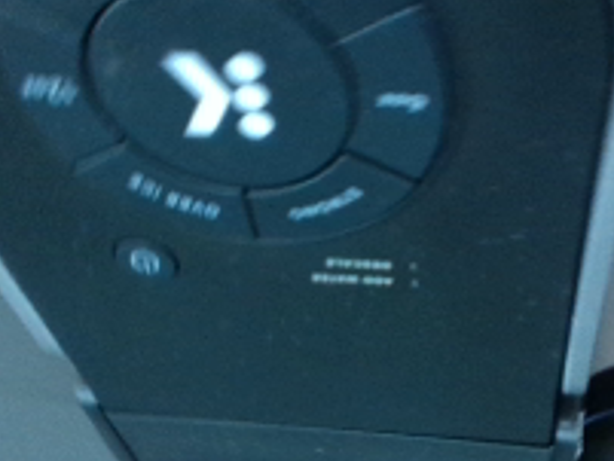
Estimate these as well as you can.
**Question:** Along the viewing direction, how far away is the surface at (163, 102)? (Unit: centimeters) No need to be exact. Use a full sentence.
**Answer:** In camera coordinates, the surface at (163, 102) has a depth of 14 cm.

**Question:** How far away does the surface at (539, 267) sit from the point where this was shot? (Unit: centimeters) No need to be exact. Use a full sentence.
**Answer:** Relative to the camera, the surface at (539, 267) sits at a depth of 16 cm.

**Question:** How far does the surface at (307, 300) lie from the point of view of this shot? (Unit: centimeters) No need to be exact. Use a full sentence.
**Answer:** The camera is separated from the surface at (307, 300) by 18 cm.

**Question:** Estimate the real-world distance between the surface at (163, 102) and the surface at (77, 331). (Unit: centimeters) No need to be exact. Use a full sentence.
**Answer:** Going straight from the surface at (163, 102) to the surface at (77, 331) covers 8 cm.

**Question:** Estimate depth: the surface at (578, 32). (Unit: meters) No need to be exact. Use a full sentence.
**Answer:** Along the camera's viewing axis, the surface at (578, 32) is 0.12 m out.

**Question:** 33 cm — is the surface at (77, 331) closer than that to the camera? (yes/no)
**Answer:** Yes.

